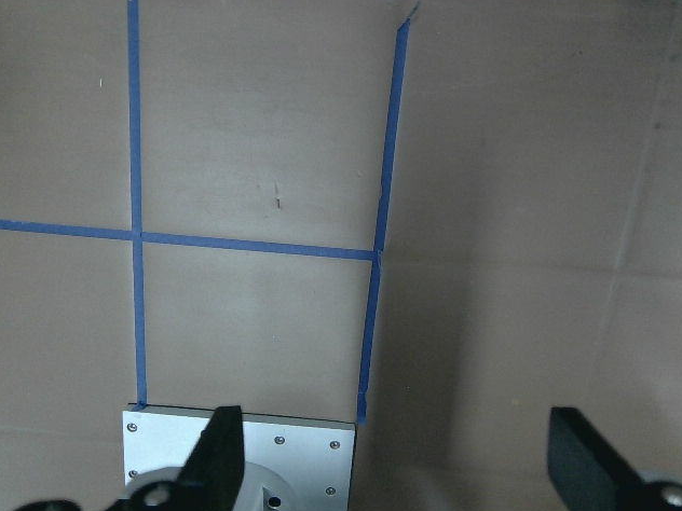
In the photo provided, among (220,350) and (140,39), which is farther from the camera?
(220,350)

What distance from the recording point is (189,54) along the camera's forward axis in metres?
0.46

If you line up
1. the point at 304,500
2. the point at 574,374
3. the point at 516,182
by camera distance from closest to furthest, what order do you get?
the point at 516,182 → the point at 574,374 → the point at 304,500

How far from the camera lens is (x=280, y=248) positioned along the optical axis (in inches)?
19.66

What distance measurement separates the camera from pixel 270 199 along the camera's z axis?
488 millimetres

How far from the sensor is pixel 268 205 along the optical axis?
49.0cm

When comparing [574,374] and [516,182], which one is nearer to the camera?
[516,182]

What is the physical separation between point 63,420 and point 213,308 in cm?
22.1

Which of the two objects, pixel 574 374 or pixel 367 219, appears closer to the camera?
pixel 367 219

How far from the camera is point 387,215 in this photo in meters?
0.49

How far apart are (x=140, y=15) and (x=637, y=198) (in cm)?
49.2

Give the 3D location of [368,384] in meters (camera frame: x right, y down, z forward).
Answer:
(0.030, 0.139, 0.536)

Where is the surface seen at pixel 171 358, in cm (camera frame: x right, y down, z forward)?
(-18.1, 11.0, 53.3)

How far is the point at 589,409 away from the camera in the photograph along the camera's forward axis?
53.9 centimetres

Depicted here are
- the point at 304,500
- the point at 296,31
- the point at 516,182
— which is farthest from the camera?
the point at 304,500

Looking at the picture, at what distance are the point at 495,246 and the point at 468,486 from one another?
0.923 feet

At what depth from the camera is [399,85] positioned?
460 mm

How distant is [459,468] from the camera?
0.56 meters

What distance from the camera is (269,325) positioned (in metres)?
0.52

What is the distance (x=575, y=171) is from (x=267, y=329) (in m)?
0.34

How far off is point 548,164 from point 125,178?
1.331ft

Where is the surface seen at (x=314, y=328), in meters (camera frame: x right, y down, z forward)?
(-0.028, 0.076, 0.521)

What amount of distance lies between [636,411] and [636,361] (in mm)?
60
